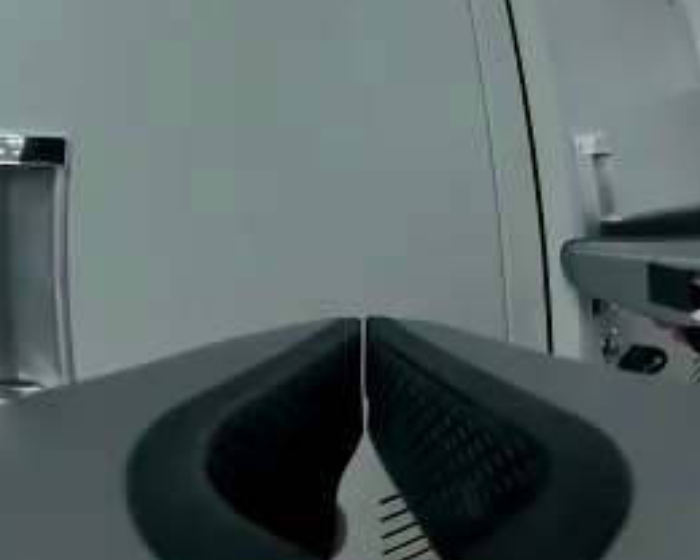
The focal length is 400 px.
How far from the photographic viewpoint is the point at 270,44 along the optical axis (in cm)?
15.6

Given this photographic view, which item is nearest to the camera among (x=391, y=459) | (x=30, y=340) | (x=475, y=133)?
(x=391, y=459)

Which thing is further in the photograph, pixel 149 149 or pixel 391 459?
pixel 149 149

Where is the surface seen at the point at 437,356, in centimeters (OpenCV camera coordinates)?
(2.0, 1.8, 9.9)

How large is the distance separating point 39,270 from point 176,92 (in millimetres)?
86

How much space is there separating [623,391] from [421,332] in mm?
50

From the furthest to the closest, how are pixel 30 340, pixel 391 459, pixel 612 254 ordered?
pixel 612 254 → pixel 30 340 → pixel 391 459

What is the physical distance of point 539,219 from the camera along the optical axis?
23.2cm

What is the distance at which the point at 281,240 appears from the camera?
0.171m

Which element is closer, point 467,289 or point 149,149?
point 149,149

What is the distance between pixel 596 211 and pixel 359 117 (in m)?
0.172

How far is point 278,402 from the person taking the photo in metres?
0.089

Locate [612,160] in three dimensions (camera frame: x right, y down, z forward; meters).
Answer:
(0.183, -0.071, 0.246)

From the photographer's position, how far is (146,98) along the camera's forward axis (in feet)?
0.458

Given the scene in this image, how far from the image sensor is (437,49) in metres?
0.190

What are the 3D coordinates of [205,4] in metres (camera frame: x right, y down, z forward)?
(-0.065, -0.113, 0.141)

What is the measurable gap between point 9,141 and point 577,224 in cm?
29.0

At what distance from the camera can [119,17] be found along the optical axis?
12.9 centimetres

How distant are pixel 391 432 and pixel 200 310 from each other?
0.288 ft

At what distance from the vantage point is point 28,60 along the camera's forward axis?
0.119 metres

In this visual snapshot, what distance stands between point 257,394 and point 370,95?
147 mm

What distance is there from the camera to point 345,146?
0.177 m

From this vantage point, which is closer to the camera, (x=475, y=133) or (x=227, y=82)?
(x=227, y=82)
